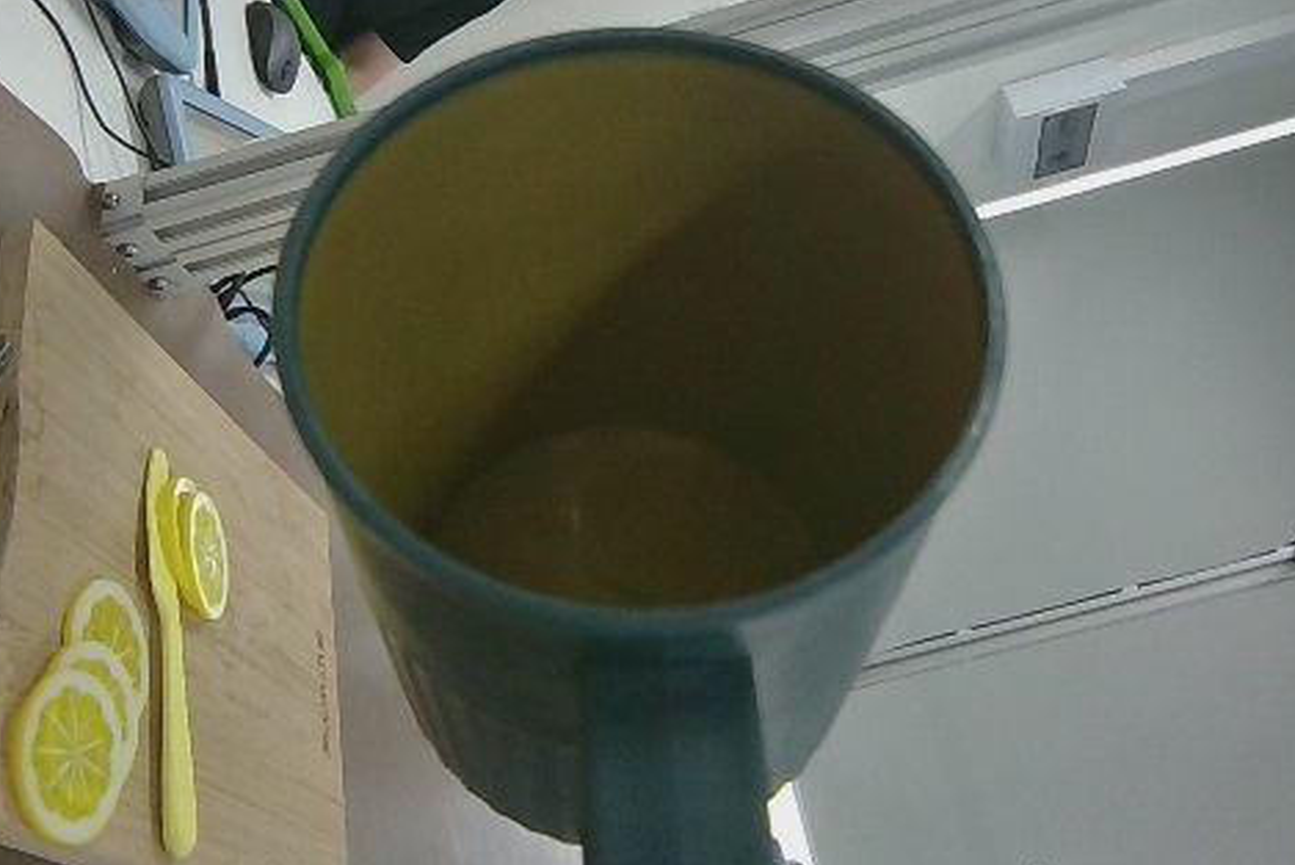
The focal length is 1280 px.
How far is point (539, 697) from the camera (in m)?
0.120
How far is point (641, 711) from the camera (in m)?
0.108
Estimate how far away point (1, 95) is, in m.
0.562
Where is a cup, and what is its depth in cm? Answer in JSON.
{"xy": [639, 308], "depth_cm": 18.4}
